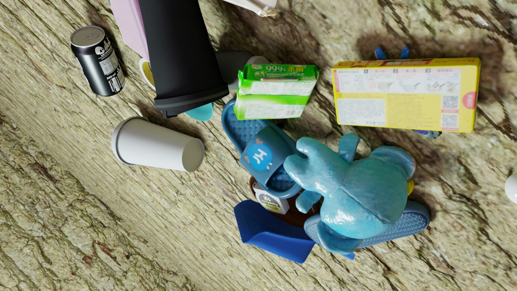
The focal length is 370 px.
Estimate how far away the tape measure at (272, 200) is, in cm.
68.6
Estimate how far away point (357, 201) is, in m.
0.489
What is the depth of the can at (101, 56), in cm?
82.6
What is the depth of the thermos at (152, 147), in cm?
92.0
